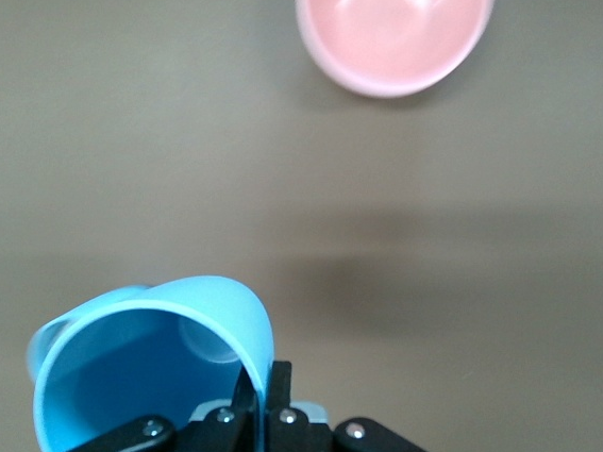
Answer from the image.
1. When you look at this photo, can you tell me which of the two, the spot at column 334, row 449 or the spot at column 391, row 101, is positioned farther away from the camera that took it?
spot at column 391, row 101
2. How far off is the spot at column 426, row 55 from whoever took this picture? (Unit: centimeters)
32.7
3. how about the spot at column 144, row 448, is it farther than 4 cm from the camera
yes
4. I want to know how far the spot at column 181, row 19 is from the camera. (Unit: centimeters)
35.4
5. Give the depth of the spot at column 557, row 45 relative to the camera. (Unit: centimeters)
34.9
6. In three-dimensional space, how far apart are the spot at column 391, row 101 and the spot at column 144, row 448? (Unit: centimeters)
33.0
